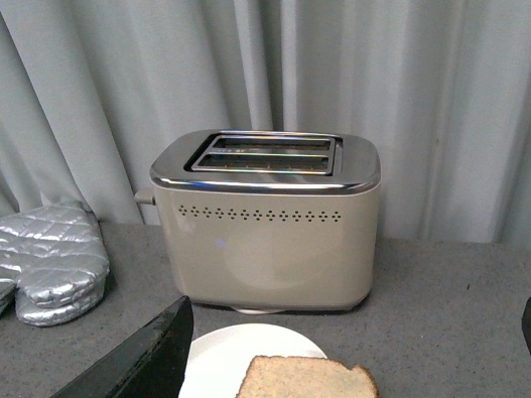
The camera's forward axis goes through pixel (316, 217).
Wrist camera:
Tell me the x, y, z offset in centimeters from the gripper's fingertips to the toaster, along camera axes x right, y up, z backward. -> (-5.7, 2.7, -30.9)
